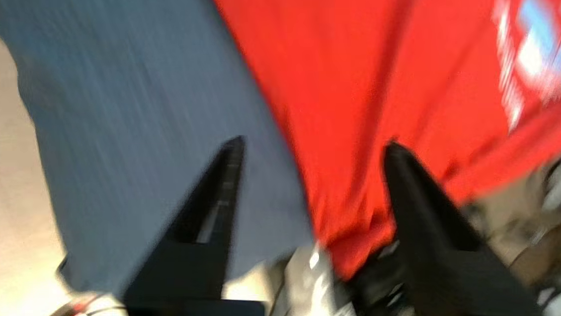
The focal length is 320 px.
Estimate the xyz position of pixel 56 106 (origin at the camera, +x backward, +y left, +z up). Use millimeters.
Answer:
(-188, 129, 30)

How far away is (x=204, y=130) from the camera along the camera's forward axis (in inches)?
8.00

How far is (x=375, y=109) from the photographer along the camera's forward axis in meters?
0.233

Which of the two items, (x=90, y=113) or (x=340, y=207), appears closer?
(x=90, y=113)

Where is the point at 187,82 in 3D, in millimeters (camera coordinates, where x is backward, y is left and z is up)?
(-195, 55, 45)

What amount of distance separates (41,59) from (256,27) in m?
0.122

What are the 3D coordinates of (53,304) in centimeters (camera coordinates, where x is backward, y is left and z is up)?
(-72.1, 50.3, -32.4)

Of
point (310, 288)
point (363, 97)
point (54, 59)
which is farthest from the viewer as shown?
point (310, 288)

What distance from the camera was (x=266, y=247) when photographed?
252 mm

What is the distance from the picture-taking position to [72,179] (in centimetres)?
20.0

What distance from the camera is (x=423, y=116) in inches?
9.69

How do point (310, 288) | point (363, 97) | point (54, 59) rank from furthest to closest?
point (310, 288) > point (363, 97) > point (54, 59)

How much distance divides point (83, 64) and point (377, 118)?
19.0cm

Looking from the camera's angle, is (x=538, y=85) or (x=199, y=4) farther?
(x=538, y=85)

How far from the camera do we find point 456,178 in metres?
0.272

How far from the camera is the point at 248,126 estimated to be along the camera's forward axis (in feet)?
0.689

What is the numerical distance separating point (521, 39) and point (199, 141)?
0.901 feet

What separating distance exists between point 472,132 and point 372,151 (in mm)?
95

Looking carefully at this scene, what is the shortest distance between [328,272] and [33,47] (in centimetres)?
57.9

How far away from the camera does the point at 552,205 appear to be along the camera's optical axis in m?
1.085

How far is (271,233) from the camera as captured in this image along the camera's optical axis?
24.4cm

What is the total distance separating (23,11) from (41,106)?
51mm
